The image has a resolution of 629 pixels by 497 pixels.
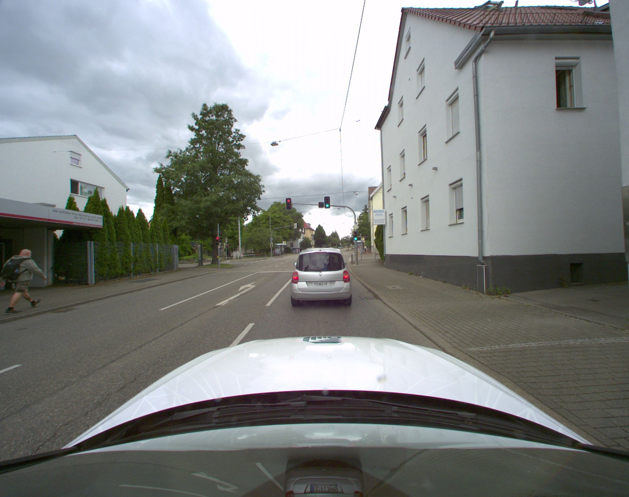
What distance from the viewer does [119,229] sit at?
533 inches

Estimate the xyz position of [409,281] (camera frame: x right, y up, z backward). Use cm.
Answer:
(370, -137, -959)

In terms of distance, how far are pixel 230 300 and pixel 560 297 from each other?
8.63 metres

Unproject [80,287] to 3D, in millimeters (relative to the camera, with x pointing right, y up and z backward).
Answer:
(-11215, -1887, -11065)

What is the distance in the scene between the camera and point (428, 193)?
385 inches

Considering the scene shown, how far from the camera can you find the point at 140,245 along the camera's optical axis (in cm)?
1501

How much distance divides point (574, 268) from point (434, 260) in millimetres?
3804

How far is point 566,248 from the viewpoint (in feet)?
21.4

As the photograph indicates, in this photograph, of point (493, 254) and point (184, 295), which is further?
point (184, 295)

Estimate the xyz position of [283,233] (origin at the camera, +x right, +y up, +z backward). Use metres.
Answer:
(-9.43, 3.47, -61.74)

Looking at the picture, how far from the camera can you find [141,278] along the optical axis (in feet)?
46.1

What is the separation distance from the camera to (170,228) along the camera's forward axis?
2099 centimetres

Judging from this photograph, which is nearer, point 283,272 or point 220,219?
point 283,272

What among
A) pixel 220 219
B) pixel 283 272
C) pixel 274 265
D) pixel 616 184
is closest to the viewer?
pixel 616 184

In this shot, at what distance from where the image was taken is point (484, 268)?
6.56 meters

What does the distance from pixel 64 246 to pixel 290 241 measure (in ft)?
221

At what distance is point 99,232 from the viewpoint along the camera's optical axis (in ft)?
39.8

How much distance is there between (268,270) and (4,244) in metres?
12.9

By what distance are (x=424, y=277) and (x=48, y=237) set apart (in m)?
18.0

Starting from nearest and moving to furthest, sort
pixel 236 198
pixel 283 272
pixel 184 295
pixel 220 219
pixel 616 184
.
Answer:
pixel 616 184
pixel 184 295
pixel 283 272
pixel 220 219
pixel 236 198

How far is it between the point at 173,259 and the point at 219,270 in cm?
353

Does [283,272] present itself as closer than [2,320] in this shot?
No

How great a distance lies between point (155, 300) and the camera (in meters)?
8.15
